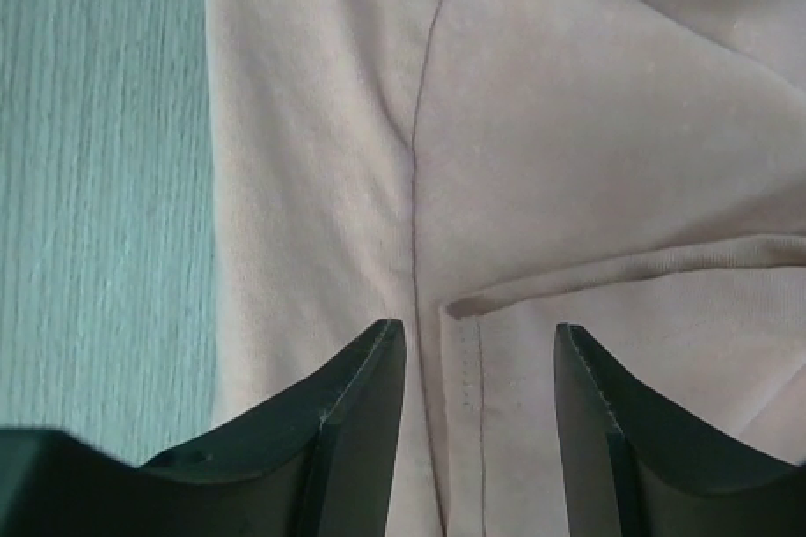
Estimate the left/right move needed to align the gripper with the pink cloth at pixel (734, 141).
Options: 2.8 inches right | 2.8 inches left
2.8 inches right
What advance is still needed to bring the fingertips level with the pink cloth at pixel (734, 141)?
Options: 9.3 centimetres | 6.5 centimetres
6.5 centimetres
